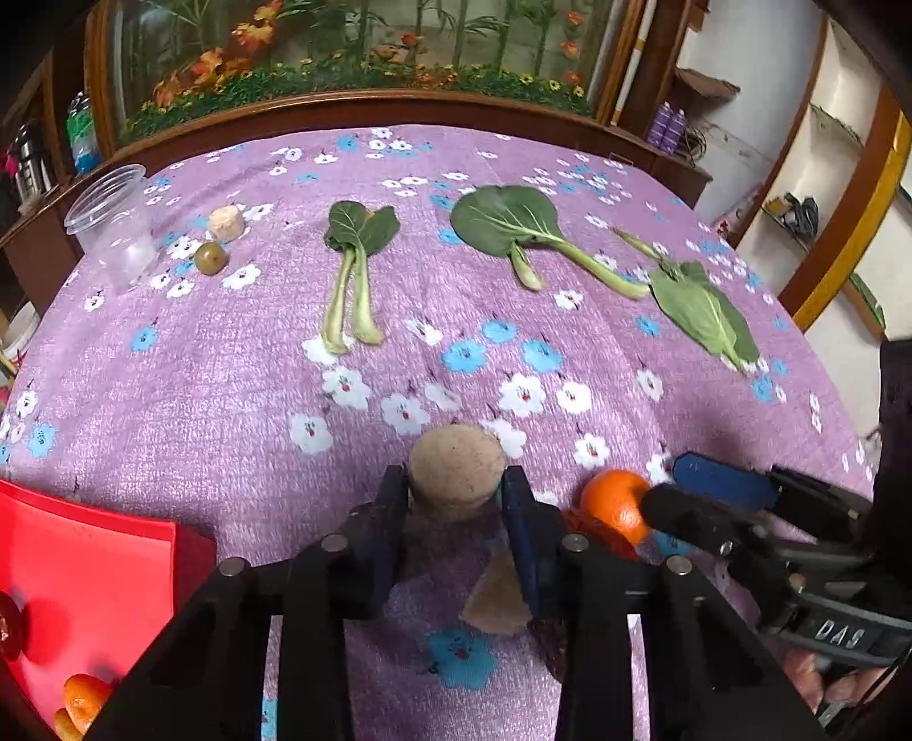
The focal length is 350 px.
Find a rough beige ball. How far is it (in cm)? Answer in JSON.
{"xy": [457, 464], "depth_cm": 11.8}
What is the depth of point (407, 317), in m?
0.19
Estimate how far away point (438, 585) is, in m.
0.12
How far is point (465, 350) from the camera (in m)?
0.18
